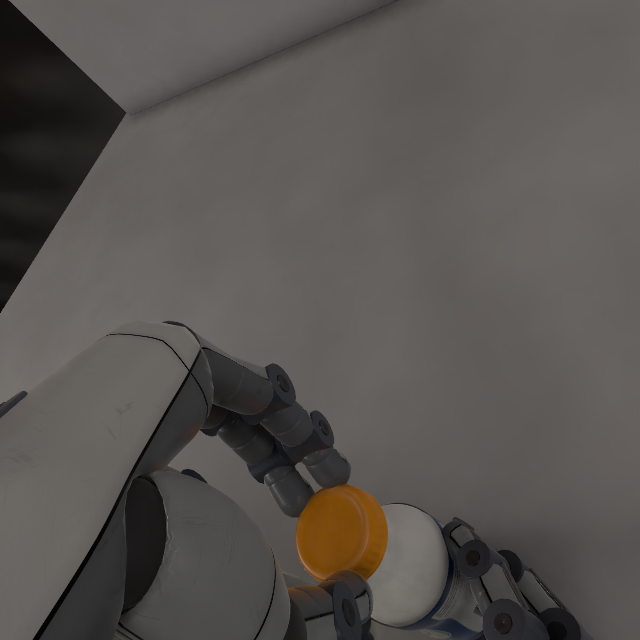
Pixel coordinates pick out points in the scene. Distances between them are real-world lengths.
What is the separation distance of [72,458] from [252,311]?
1.279ft

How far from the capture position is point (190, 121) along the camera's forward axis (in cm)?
78.9

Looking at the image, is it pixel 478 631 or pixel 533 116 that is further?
pixel 533 116

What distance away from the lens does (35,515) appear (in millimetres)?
73

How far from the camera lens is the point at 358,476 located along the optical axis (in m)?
0.33

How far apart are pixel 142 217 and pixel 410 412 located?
1.702 feet

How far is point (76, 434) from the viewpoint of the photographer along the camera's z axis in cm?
8.9

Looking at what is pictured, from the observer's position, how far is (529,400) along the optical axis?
29.2 cm

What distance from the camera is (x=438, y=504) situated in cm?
29.1

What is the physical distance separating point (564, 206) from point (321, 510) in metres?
0.26

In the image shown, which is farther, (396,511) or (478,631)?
(478,631)

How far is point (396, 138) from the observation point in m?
0.48

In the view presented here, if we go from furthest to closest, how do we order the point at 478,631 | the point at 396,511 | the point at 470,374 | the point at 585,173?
the point at 585,173 > the point at 470,374 > the point at 478,631 > the point at 396,511

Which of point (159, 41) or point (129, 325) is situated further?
point (159, 41)

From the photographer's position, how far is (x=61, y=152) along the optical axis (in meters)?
2.88

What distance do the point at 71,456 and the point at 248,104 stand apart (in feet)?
2.27

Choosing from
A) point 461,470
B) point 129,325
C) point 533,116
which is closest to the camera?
point 129,325

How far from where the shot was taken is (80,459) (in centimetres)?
8.4

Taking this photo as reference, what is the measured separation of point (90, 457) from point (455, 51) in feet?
1.71

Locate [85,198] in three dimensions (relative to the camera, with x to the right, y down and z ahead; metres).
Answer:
(-0.389, -0.201, 0.880)

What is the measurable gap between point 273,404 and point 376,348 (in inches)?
8.10

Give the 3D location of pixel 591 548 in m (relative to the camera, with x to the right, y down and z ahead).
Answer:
(0.123, 0.104, 0.241)

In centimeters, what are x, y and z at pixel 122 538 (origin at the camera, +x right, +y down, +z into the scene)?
(-3.1, 3.4, 8.3)
